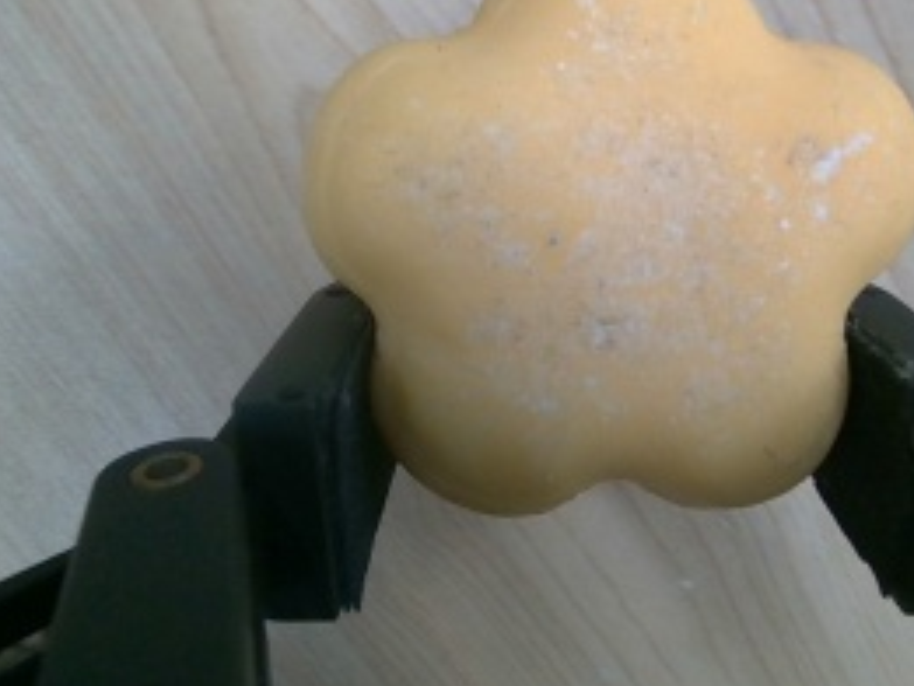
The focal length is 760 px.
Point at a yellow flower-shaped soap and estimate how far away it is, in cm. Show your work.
Position in the image: (618, 173)
Opposite edges: (373, 56), (840, 426)
Apparent size = sqrt((840 - 373)^2 + (426 - 56)^2) = 596 px
True size: about 6.1 cm
Depth = focal length * true size / apparent size = 760 * 6.1 / 596 = 7.8 cm
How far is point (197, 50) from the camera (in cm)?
11.3
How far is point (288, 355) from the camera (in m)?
0.075
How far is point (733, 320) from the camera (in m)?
0.075
